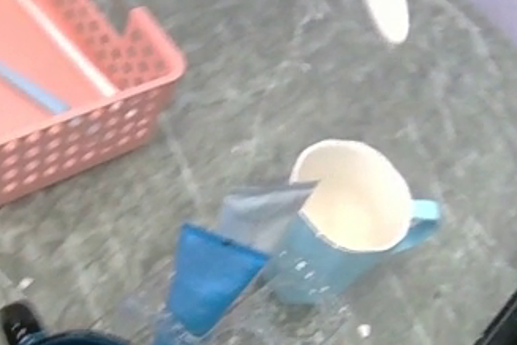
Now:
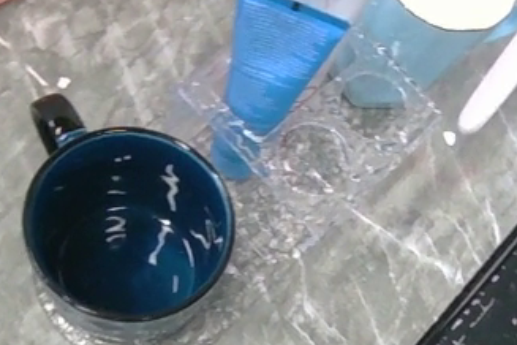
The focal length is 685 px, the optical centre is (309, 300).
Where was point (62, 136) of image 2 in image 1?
[25, 338]
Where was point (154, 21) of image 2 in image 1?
[108, 231]
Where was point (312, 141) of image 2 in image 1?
[243, 335]
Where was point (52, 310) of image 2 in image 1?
out of view
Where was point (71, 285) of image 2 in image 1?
out of view
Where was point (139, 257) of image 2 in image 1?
out of view
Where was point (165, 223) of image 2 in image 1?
out of view
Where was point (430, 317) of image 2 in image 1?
out of view
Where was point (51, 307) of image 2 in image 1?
out of view
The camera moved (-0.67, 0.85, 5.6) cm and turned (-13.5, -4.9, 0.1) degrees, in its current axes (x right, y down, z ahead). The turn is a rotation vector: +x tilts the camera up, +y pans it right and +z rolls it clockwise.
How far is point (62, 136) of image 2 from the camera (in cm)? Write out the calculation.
In image 1: (25, 338)
Lens distortion: small
Without the rotation = (25, 338) rotated by (13.5, 4.9, -0.1) degrees = (88, 177)
Parallax in y = 177 - 136 = 41 px
Pixels from centre = 177 - 300 = -123 px
Depth = (focal length × move down - pixels from centre × move ahead) / parallax = (685 × 0.85 - (-123) × 5.6) / 41 = (582.25 - (-688.8)) / 41 = 1271.05 / 41 = 31.0 cm
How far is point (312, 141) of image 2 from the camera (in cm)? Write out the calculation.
In image 1: (243, 335)
Lens distortion: small
Without the rotation = (243, 335) rotated by (13.5, 4.9, -0.1) degrees = (301, 172)
Parallax in y = 172 - 141 = 31 px
Pixels from centre = 172 - 300 = -128 px
Depth = (focal length × move down - pixels from centre × move ahead) / parallax = (685 × 0.85 - (-128) × 5.6) / 31 = (582.25 - (-716.8)) / 31 = 1299.05 / 31 = 41.9 cm
